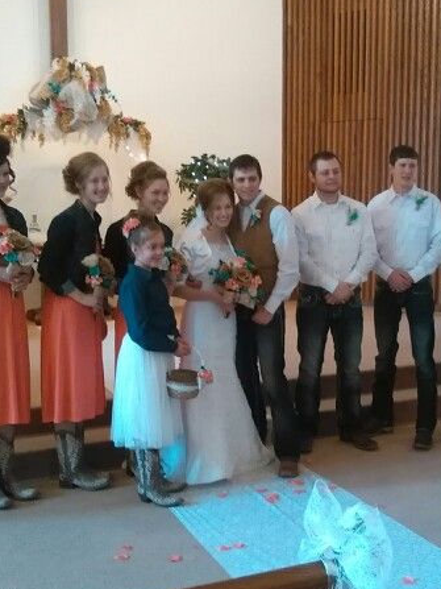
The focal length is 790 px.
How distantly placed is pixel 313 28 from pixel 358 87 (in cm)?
80

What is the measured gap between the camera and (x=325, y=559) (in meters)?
1.47

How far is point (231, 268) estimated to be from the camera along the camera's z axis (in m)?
3.73

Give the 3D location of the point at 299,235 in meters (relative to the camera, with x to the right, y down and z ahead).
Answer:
(0.42, -0.31, 4.20)

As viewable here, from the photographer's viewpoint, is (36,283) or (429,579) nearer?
(429,579)

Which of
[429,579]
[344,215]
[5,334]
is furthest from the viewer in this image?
[344,215]

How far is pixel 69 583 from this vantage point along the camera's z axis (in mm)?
2901

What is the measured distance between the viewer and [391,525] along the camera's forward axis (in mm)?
3392

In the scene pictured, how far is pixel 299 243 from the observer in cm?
419

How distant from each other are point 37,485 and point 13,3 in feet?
15.6

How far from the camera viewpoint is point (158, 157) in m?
7.63

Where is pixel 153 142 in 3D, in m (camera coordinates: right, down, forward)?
(-0.63, -1.43, 7.58)

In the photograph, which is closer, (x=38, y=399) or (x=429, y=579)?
(x=429, y=579)

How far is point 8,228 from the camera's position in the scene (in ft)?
11.3

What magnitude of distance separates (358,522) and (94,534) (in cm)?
206

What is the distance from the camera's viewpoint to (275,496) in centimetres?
371

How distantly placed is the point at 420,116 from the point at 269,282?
4.16m

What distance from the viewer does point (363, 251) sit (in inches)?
165

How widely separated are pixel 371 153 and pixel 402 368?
3.13 metres

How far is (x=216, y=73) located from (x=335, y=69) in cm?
122

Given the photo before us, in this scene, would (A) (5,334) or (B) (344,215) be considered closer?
(A) (5,334)

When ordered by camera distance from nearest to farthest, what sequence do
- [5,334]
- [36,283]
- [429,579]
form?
[429,579]
[5,334]
[36,283]

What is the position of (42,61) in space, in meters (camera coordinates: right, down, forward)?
(-1.57, -2.07, 7.15)
